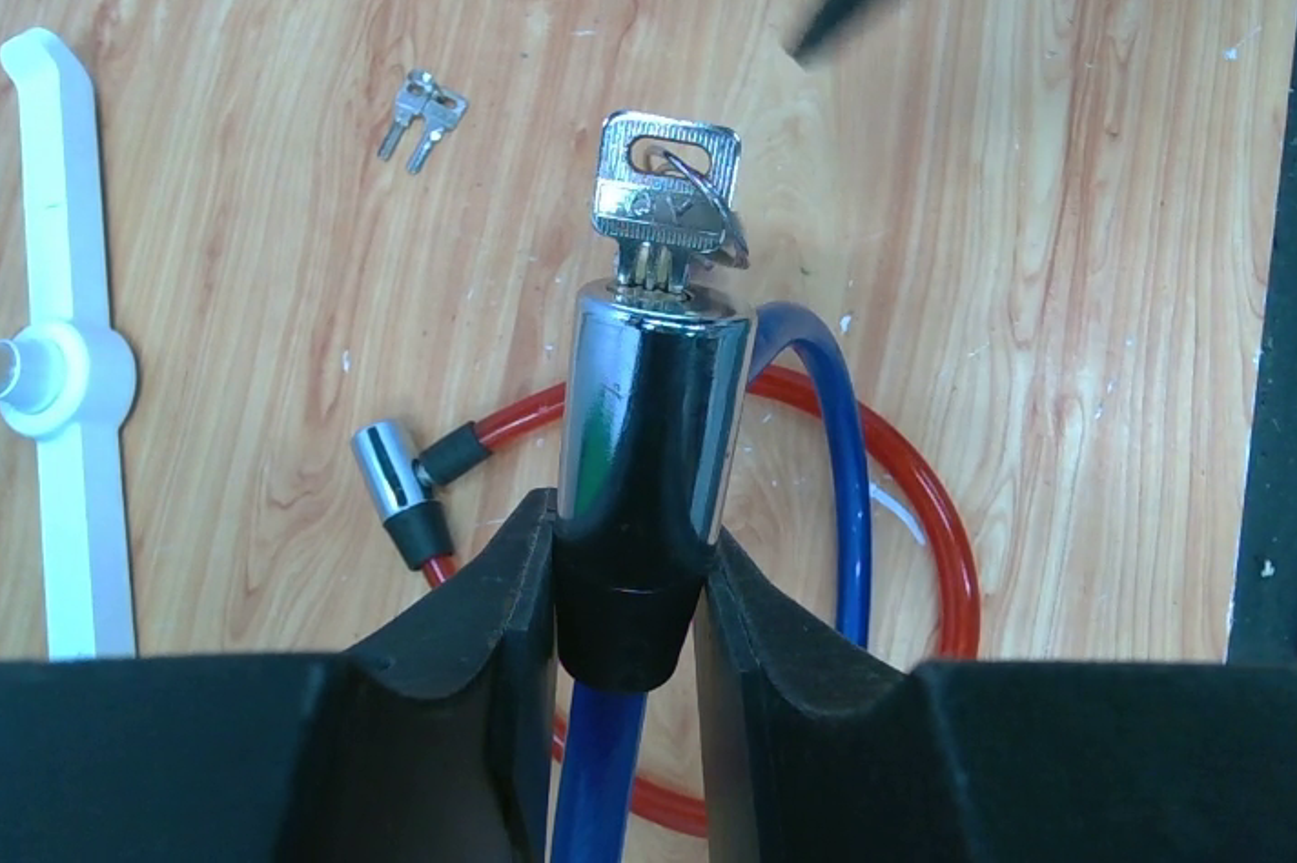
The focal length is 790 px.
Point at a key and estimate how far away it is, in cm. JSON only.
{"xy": [447, 102], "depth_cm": 35.8}
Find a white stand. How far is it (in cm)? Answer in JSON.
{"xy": [55, 372], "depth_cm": 35.3}
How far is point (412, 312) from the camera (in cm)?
34.8
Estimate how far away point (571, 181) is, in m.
0.338
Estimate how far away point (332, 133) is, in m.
0.374
